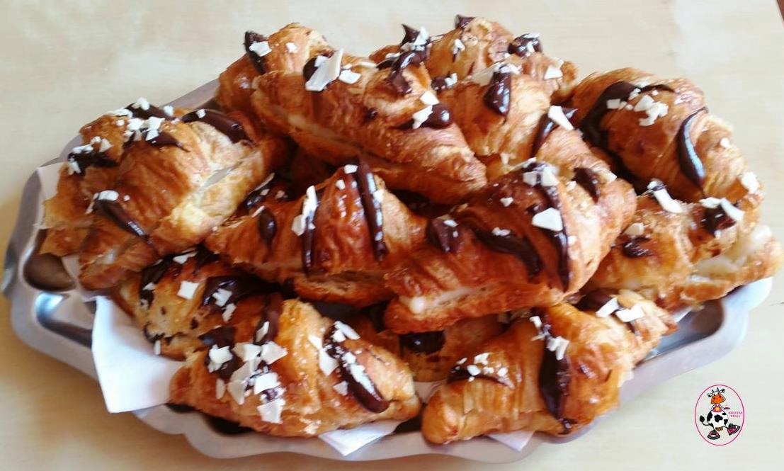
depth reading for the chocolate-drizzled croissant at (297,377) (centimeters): 37.3
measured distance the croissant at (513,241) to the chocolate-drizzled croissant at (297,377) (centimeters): 9.9
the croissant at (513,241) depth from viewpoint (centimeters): 36.6
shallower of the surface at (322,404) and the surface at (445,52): surface at (322,404)
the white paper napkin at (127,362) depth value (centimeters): 40.4
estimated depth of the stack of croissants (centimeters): 39.3
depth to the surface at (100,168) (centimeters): 43.4
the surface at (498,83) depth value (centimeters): 40.8
